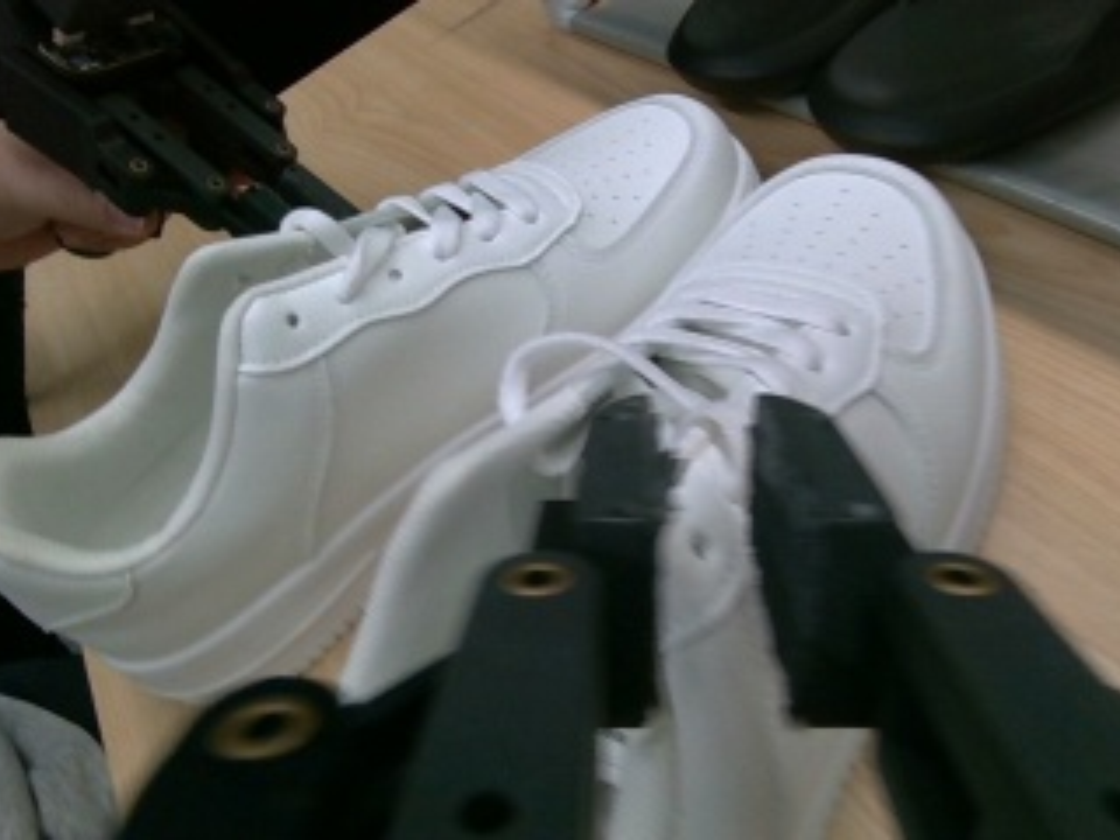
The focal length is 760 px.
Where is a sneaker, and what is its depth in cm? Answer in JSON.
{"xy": [176, 526], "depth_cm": 20.6}
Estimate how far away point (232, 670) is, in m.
0.235
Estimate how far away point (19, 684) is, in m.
0.312
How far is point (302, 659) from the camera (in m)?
0.245
